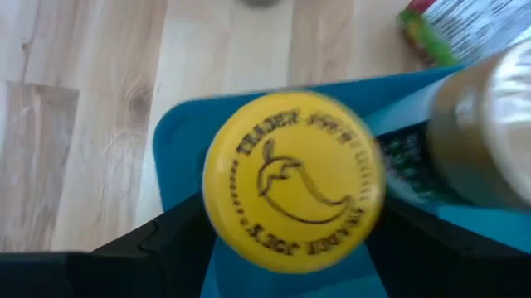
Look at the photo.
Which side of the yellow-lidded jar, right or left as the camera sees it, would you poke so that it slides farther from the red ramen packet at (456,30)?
Right.

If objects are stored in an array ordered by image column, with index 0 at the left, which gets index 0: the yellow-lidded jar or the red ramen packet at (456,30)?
The yellow-lidded jar.

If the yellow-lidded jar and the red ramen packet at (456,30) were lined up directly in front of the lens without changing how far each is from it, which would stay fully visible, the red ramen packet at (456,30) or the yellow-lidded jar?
The yellow-lidded jar.

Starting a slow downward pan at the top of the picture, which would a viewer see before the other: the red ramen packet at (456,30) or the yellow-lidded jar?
The red ramen packet.

